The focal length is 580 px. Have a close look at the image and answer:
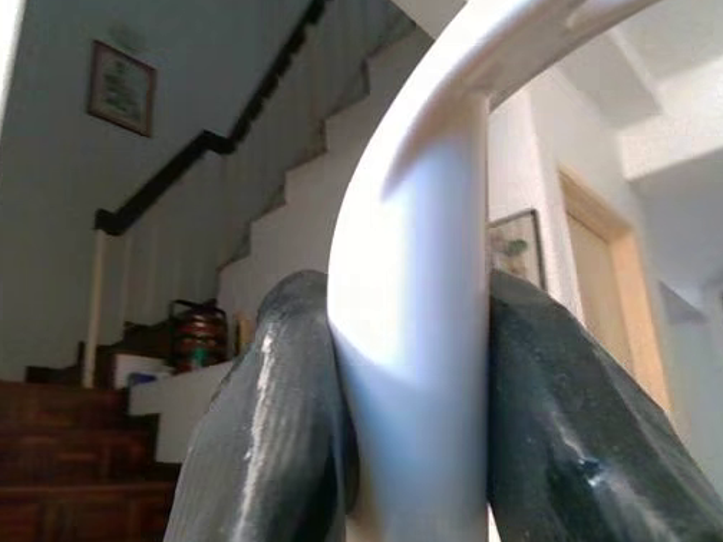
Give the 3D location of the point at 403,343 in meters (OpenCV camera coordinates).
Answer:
(0.005, 0.009, 0.069)

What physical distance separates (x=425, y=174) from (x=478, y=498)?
42 millimetres

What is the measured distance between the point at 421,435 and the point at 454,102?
3.9 centimetres

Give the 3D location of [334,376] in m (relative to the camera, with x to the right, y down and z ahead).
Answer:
(-0.003, 0.012, 0.067)

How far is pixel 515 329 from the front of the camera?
0.073 meters

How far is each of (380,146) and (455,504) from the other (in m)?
0.046

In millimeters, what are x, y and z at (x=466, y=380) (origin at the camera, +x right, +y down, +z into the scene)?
(13, 13, 71)

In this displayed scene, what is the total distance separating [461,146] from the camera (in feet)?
0.224

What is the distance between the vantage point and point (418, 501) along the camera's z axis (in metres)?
0.073

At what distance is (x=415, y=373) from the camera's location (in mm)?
69

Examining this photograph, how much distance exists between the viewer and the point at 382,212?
69mm

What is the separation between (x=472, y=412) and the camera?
72mm

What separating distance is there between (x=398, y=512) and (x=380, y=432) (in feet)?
0.038

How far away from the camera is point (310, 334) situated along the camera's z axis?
0.070 metres

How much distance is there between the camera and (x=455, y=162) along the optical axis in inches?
2.67

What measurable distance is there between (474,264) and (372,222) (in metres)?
0.013

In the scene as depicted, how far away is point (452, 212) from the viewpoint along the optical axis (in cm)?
6.9
